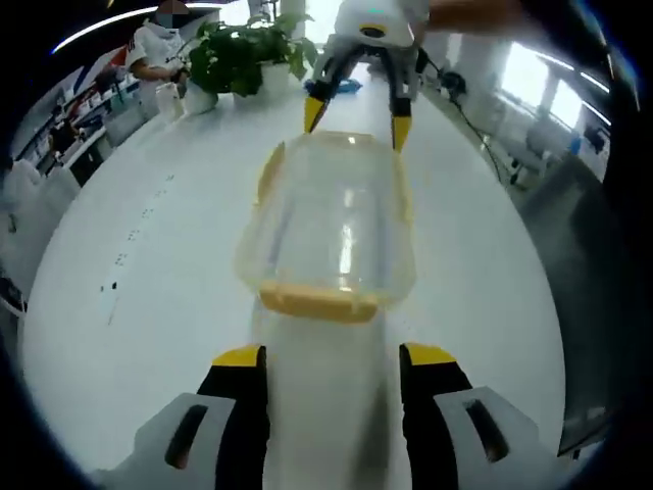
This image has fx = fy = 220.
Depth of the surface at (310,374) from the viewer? Roughly 5.6 in from the viewpoint.
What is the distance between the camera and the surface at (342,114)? About 16.7 in from the camera.
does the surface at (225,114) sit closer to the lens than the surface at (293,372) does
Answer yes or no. no
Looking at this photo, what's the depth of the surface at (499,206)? I'd estimate 10.7 in.
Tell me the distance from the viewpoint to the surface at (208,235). Approximately 8.5 in.
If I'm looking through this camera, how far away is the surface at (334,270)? The camera is 7.4 in from the surface at (334,270).
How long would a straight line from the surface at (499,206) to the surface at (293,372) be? Just about 14.3 in.
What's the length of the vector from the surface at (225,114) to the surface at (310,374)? About 23.9 in, straight-line.
